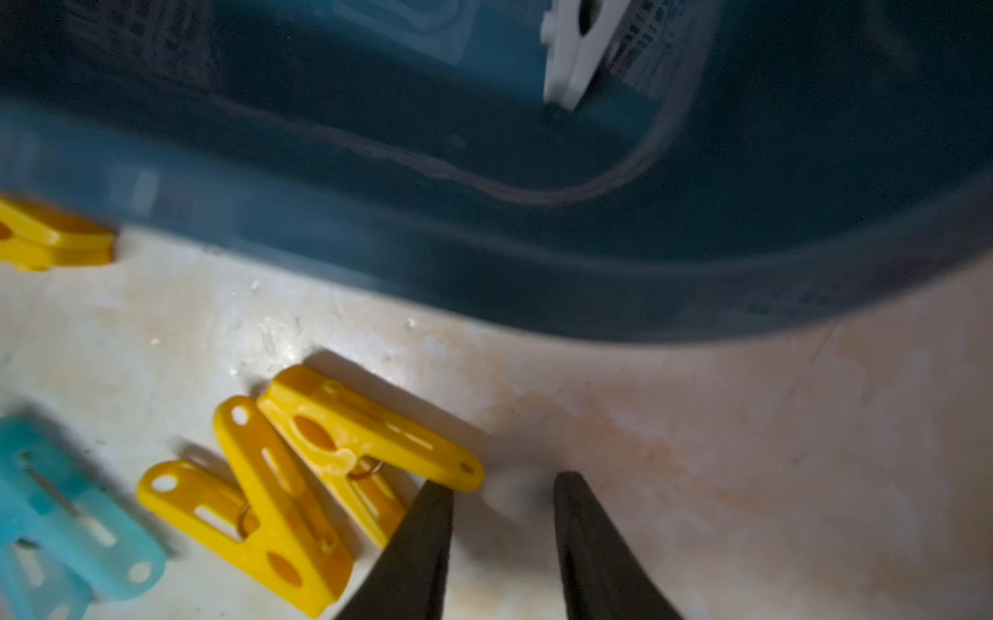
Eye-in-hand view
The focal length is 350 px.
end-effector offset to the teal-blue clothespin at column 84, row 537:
107 millimeters to the left / 2 millimeters down / 8 millimeters back
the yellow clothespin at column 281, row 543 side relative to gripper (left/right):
left
